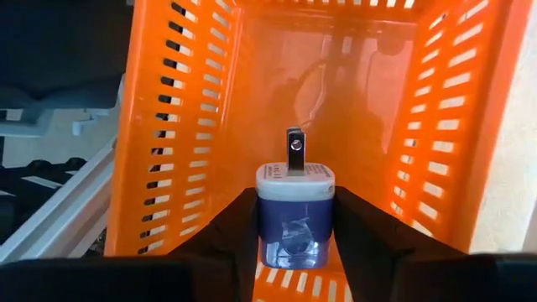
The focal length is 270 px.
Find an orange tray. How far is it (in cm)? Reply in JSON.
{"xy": [383, 72], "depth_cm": 12.6}
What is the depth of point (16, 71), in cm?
49.9
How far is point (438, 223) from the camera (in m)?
0.084
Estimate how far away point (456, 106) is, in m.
0.083
